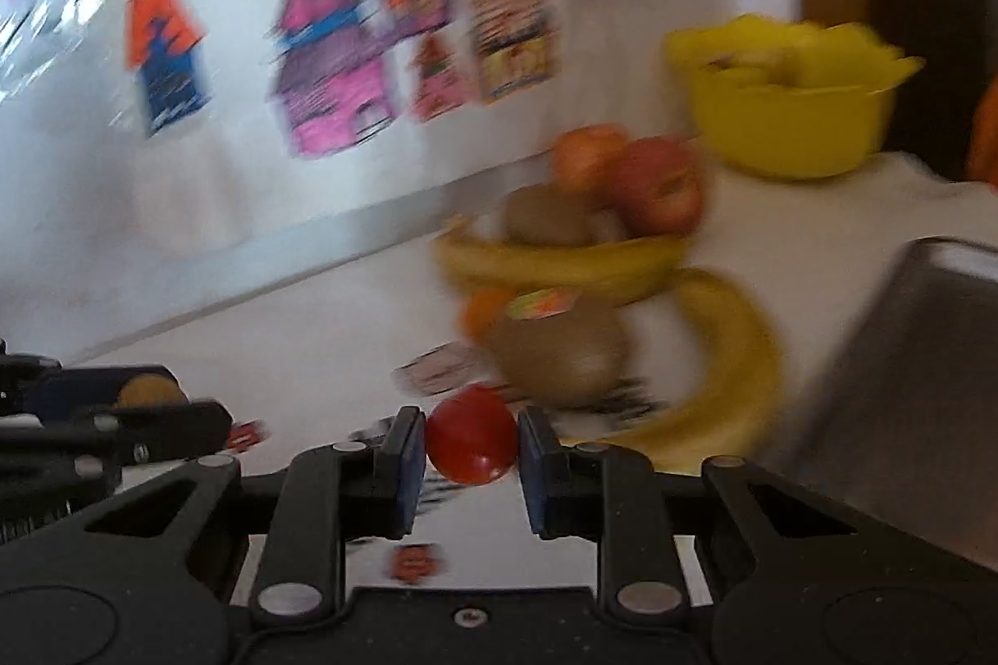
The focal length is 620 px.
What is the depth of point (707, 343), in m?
0.269
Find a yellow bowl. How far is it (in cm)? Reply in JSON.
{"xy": [808, 125], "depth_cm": 40.7}
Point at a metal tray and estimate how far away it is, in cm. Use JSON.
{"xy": [967, 414], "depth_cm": 21.4}
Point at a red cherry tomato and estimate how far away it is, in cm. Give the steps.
Location: (471, 429)
Edges: (447, 399), (496, 478)
Size in pixels = sqrt((496 - 447)^2 + (478 - 399)^2) = 93 px
True size ≈ 2.0 cm
Distance from the camera = focal length * true size / size in pixels = 620 * 2.0 / 93 = 13.3 cm
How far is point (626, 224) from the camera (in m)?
0.378
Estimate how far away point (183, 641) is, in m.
0.046
